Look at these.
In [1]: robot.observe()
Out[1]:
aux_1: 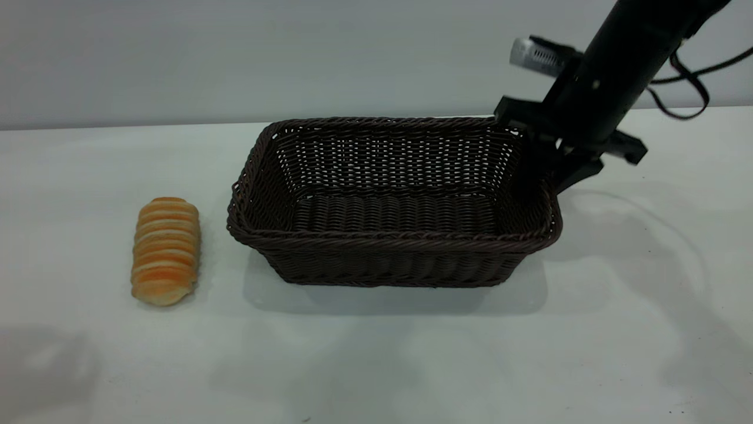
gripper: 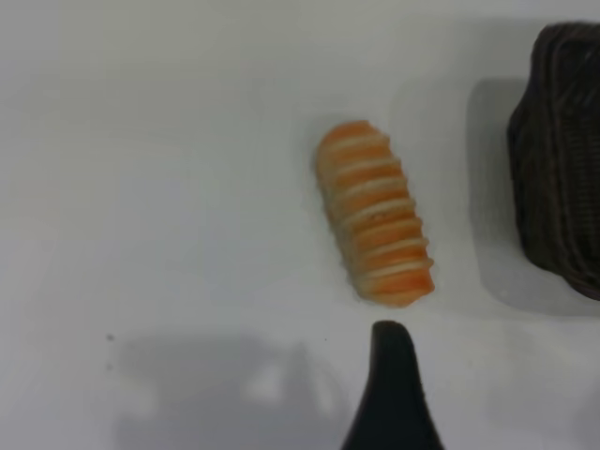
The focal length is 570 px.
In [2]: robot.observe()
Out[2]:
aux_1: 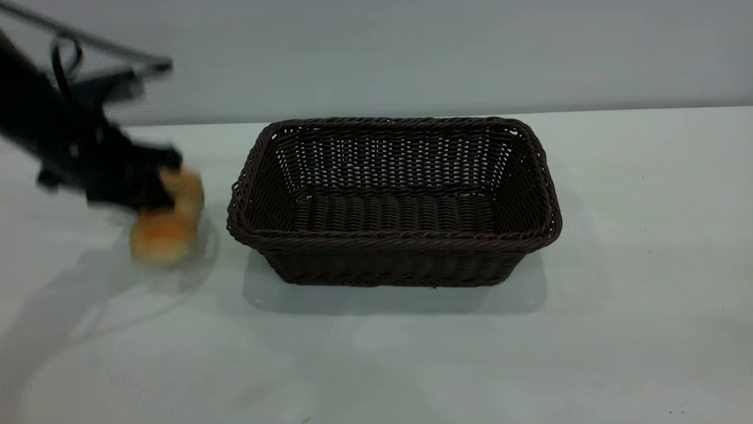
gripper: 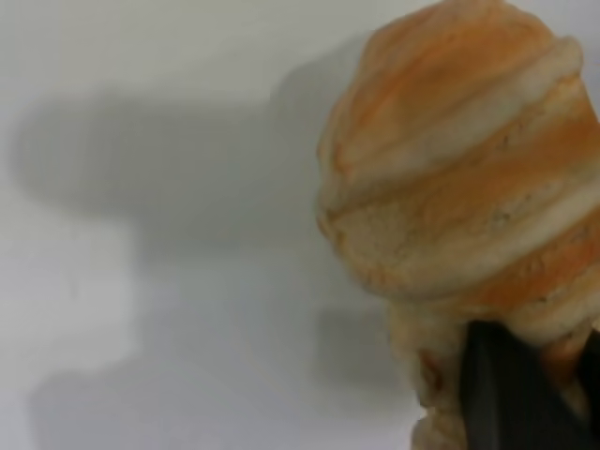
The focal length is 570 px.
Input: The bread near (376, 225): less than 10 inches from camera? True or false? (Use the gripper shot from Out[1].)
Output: false
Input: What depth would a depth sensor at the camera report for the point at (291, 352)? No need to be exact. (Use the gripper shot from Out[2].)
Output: about 7 inches
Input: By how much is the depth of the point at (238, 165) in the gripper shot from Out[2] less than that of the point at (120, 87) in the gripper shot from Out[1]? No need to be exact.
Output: 12 inches
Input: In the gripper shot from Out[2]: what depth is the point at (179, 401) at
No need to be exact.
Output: about 6 inches
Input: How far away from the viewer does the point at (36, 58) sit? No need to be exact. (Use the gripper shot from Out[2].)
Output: about 6 inches
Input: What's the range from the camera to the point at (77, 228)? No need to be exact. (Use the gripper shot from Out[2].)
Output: about 6 inches
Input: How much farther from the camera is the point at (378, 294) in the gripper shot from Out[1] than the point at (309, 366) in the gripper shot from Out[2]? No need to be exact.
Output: 9 inches
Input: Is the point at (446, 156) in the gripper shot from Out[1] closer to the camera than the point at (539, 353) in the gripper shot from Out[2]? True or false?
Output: false
